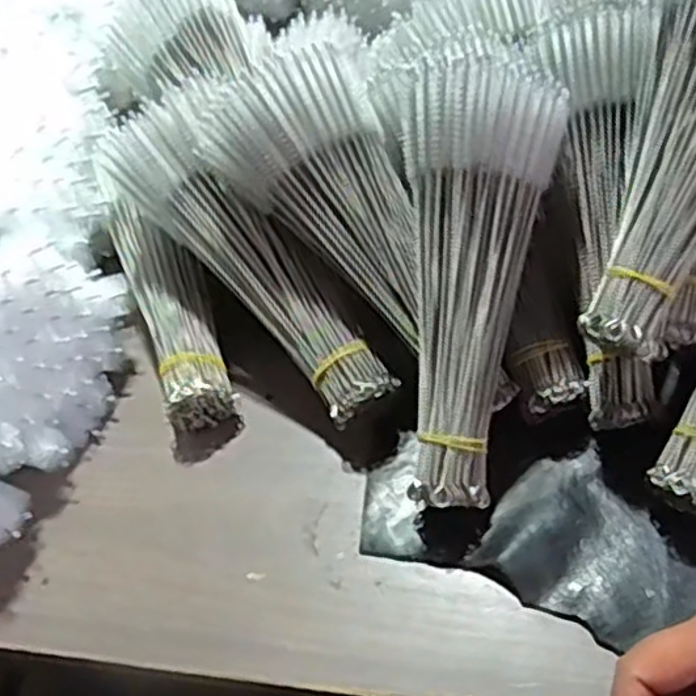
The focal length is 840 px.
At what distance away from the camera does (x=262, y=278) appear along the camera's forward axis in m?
0.546

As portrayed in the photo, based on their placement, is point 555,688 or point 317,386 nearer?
point 555,688

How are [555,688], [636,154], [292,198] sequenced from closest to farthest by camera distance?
[555,688], [636,154], [292,198]

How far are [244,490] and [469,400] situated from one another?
0.521 ft

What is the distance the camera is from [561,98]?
47.5 cm

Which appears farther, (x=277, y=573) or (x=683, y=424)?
(x=277, y=573)

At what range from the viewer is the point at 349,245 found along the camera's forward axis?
513 millimetres

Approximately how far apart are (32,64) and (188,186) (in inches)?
7.86

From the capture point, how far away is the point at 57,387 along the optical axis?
1.835ft

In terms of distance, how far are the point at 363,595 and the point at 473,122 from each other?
0.261m

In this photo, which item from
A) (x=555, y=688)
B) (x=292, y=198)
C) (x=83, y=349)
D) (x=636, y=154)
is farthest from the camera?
(x=83, y=349)

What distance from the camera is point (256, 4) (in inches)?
34.09

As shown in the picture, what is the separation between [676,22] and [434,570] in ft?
1.052

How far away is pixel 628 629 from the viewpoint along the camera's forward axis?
409 millimetres

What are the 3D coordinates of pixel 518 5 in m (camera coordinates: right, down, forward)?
(0.117, -0.226, 0.587)

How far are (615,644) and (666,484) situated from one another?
0.293 feet

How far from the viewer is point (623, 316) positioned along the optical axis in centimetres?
43.1

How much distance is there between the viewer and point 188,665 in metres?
0.459

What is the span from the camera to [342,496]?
51.3 centimetres

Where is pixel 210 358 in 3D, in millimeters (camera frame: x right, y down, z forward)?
(-85, 9, 568)

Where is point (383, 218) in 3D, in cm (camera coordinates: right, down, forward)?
(2.3, -7.4, 51.0)

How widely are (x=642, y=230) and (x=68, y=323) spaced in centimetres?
35.4

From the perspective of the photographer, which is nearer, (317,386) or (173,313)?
(317,386)
